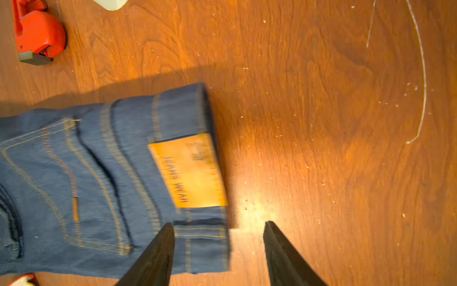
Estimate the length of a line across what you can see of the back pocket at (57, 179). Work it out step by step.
Physical size ~ 15.3 cm
Endpoints: (39, 129), (82, 247)
Size in pixels = sqrt((82 - 39)**2 + (247 - 129)**2) = 126 px
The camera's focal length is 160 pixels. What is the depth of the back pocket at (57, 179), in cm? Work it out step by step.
Depth = focal length * physical size / size in pixels = 160 * 15.3 / 126 = 19.4 cm
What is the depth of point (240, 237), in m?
0.173
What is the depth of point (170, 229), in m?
0.085
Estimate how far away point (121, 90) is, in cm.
18.8
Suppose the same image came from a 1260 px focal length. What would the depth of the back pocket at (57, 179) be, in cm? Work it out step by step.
Depth = focal length * physical size / size in pixels = 1260 * 15.3 / 126 = 153.0 cm
